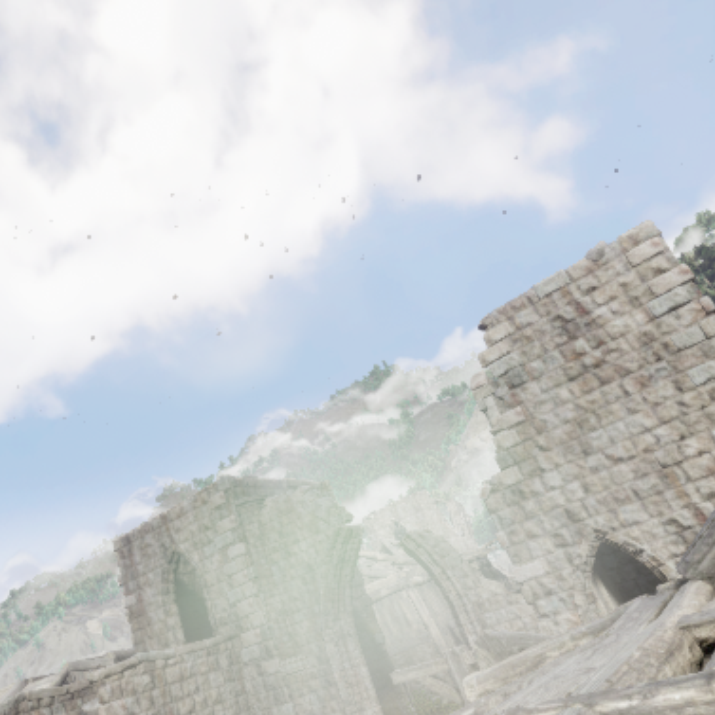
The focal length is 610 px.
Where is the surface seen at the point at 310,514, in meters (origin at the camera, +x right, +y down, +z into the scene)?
(-1.46, 4.65, 17.40)

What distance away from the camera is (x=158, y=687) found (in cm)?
1426

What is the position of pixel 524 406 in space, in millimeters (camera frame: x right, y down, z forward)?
(3834, 1261, 15188)

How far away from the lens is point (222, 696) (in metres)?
15.8

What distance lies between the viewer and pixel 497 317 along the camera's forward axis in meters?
16.0

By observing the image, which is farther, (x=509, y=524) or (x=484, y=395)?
(x=484, y=395)

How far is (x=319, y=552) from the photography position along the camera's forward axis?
16982 millimetres

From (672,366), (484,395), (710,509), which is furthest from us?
(484,395)

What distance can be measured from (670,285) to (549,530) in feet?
19.3

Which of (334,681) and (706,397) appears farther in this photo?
(334,681)

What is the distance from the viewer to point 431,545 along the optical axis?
51.0 ft

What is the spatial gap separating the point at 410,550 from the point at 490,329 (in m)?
6.00

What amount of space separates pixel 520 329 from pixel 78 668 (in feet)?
73.3

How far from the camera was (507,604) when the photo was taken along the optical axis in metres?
14.4

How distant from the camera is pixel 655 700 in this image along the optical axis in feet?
8.94

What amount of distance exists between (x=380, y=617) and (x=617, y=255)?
20.1 metres

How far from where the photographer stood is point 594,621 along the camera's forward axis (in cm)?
698

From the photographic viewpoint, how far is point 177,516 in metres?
19.4

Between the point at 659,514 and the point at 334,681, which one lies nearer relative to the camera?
the point at 659,514

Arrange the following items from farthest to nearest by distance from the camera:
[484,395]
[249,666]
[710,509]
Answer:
1. [484,395]
2. [249,666]
3. [710,509]

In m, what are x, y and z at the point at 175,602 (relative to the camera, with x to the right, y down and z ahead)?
(-6.10, 8.21, 19.03)

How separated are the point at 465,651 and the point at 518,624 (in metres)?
4.81

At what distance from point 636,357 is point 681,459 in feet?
7.65
